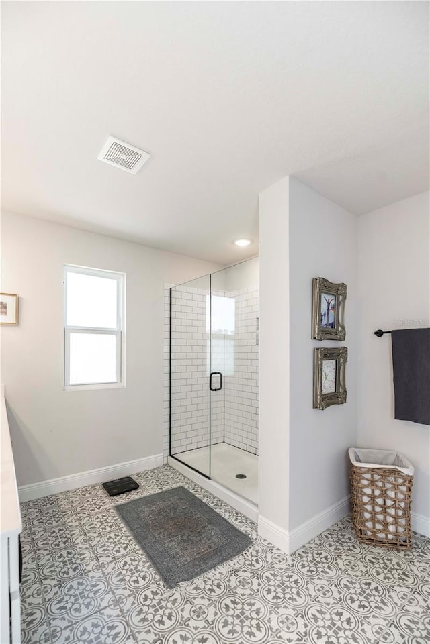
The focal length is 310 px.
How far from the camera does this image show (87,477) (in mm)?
3010

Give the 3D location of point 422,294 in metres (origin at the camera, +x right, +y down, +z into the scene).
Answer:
(1.55, -0.20, 2.33)

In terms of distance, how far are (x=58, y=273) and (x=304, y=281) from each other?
221cm

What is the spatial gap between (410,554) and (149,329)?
2.88 metres

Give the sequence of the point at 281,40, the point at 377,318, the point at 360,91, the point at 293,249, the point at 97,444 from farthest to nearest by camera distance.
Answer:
the point at 97,444, the point at 377,318, the point at 293,249, the point at 360,91, the point at 281,40

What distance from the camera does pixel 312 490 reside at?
87.0 inches

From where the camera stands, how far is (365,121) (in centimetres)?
160

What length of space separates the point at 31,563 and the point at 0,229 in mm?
2478

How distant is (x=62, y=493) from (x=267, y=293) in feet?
8.45

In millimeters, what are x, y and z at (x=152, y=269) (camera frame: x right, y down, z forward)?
(-709, -601, 3557)

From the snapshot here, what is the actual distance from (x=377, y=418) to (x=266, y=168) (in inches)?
83.0

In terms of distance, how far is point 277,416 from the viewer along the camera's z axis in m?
2.12

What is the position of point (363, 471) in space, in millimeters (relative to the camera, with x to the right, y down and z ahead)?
(1033, 1047, 2176)

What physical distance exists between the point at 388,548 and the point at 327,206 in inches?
96.5

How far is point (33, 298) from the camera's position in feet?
9.10

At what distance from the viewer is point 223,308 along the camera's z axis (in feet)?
11.1

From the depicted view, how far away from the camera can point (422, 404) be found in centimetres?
220

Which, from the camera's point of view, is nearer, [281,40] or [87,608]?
[281,40]

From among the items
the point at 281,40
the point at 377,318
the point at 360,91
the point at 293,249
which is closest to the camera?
the point at 281,40

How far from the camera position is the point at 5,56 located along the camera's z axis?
1.25m

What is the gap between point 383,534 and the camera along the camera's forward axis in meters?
2.12

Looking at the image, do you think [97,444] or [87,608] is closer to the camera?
[87,608]

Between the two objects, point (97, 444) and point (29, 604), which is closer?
point (29, 604)
